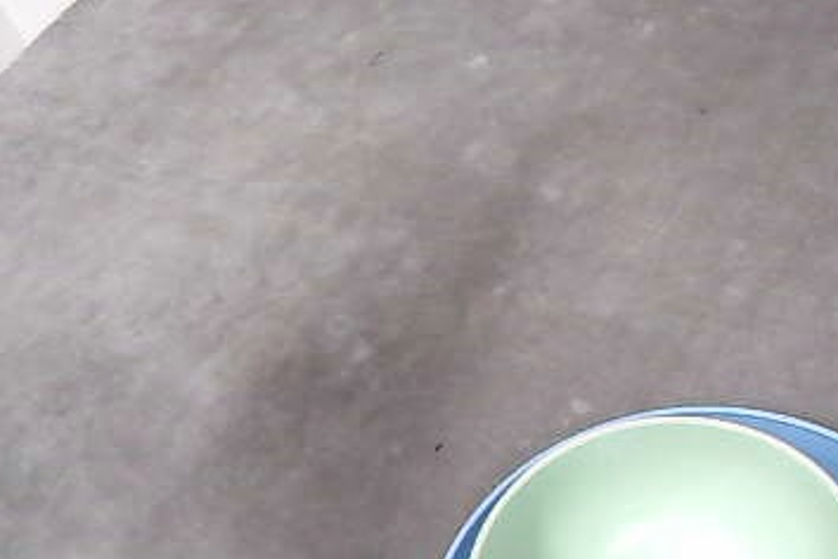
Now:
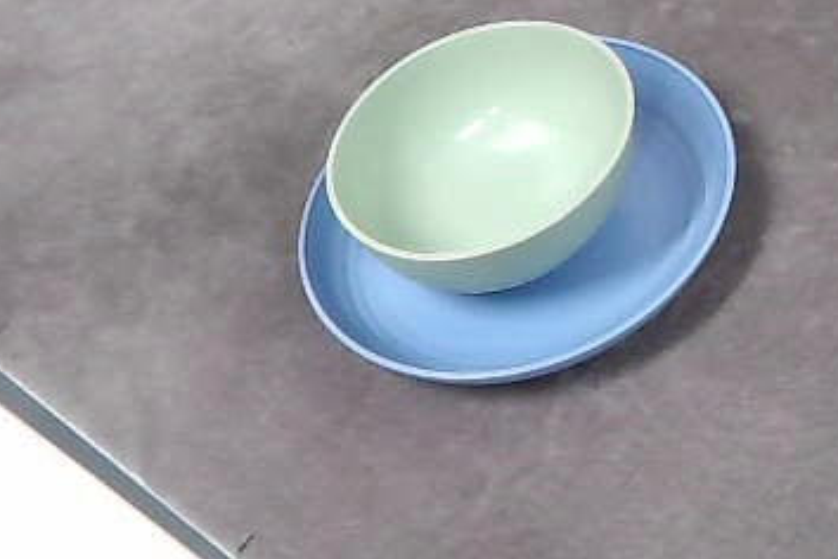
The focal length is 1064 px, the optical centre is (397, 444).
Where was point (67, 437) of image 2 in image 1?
out of view
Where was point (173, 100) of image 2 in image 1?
[20, 399]
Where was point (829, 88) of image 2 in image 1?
[663, 378]
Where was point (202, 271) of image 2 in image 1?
out of view
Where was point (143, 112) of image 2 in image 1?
out of view
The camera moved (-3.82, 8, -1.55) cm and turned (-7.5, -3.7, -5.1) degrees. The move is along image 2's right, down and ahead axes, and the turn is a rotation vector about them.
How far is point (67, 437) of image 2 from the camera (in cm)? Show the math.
Same point in image 1: out of view, so can't triangulate
Estimated depth ≈ 53.4 cm
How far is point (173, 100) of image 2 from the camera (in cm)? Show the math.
Same point in image 1: (20, 399)
Lens distortion: small
Corrected for the turn = (20, 399) rotated by (7.5, 3.7, 5.1) degrees = (102, 230)
Shift in y = 230 - 100 = 130 px
Pixels from centre = 230 - 444 = -214 px
Depth = (focal length × move down - pixels from centre × move ahead) / shift = (1064 × 8 - (-214) × (-1.55)) / 130 = (8512 - 331.7) / 130 = 8180.3 / 130 = 62.9 cm
